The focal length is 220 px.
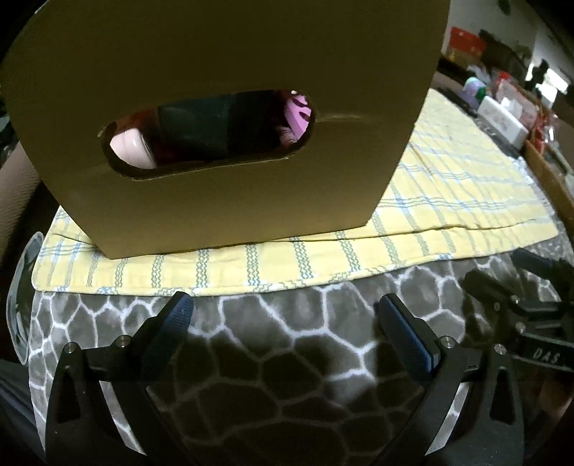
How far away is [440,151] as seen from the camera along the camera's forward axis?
218 millimetres

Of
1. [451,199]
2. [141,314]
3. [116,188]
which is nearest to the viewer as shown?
[116,188]

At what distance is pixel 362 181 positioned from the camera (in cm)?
10.3

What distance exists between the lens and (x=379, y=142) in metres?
0.08

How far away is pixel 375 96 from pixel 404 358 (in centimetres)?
10.5

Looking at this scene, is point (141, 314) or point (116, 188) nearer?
point (116, 188)

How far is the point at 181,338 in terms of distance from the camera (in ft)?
0.29

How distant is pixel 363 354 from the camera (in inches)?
3.65

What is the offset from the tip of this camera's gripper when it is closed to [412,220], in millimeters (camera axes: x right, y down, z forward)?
(92, -42, 10)

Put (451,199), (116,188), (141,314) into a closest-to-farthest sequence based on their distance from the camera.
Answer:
(116,188)
(141,314)
(451,199)

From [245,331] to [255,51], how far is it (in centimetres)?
11.2

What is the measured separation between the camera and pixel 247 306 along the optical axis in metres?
0.10

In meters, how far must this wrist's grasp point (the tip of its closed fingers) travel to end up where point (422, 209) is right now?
0.12

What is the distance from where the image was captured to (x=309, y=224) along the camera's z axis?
12.3 centimetres

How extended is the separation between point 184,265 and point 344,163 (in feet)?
0.32

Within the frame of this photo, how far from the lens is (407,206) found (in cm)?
14.8

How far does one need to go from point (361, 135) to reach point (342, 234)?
66 mm

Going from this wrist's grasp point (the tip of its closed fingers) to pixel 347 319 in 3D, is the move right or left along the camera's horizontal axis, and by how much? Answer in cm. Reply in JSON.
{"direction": "right", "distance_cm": 3.2}

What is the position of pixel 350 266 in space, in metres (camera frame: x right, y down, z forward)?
(0.037, 0.020, 0.120)

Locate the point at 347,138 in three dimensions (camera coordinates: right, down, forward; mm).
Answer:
(24, -37, 80)

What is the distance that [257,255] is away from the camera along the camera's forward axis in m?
0.12

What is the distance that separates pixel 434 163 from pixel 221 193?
0.744 ft

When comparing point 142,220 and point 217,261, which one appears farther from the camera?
point 217,261

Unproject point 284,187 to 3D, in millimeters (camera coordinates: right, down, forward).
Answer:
(0, -19, 96)

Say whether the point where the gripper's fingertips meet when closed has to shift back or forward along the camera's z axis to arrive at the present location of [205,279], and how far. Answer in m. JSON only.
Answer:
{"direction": "back", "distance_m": 0.021}

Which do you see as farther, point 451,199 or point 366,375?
point 451,199

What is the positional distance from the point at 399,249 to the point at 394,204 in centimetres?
3.9
